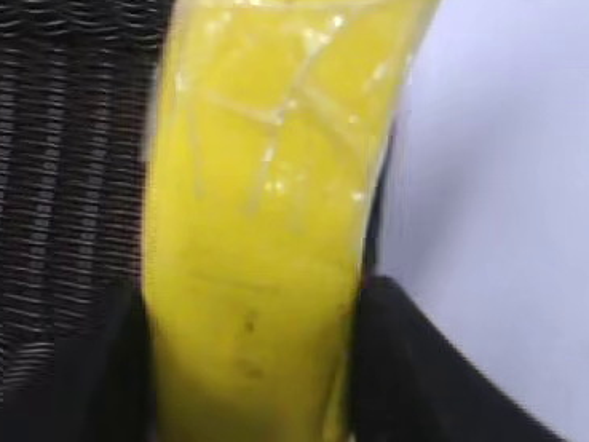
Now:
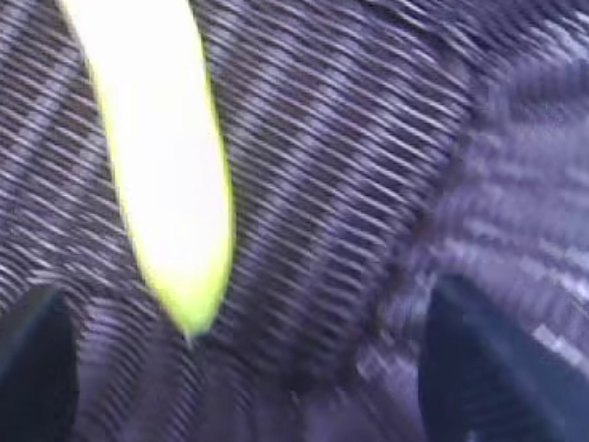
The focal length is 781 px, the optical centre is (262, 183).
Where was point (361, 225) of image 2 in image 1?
hidden
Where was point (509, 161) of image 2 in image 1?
hidden
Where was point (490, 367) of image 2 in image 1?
on the gripper
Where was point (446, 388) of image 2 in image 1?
on the gripper
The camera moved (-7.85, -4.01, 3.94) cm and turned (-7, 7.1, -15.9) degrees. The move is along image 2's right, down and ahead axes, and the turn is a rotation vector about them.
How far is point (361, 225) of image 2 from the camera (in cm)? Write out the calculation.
Match in image 1: hidden, so can't triangulate
Depth by eye ≈ 27.7 cm
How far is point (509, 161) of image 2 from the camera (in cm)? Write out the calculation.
Match in image 1: hidden, so can't triangulate
Depth by eye ≈ 26.2 cm
